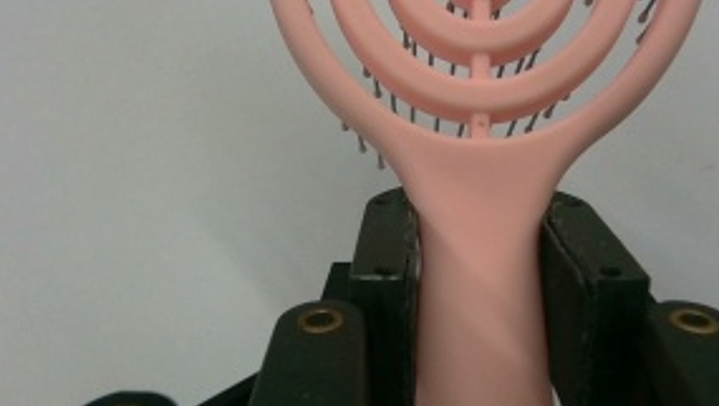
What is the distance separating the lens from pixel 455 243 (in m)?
0.08

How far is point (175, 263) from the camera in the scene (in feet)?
0.63

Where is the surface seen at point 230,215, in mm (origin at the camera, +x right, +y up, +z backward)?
(-44, -4, -199)

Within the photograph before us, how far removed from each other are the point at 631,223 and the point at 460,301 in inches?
4.97

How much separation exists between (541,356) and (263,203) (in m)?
0.14

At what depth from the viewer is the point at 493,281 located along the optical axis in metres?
0.08

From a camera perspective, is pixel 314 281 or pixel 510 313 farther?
pixel 314 281

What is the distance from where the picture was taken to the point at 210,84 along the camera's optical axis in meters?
0.23

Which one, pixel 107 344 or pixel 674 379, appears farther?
pixel 107 344

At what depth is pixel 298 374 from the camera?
0.06 m

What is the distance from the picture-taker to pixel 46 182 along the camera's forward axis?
21.4cm

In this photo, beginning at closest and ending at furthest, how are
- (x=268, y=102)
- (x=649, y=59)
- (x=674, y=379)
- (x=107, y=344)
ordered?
(x=674, y=379) < (x=649, y=59) < (x=107, y=344) < (x=268, y=102)

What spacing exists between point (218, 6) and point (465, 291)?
221 mm

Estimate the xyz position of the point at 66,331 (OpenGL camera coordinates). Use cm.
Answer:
(-9.0, -4.0, -18.2)

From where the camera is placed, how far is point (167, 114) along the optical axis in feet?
0.74

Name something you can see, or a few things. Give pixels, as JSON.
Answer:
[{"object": "pink hairbrush", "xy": [485, 49]}]

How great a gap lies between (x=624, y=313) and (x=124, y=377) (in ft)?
0.50

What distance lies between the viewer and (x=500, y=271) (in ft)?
0.27
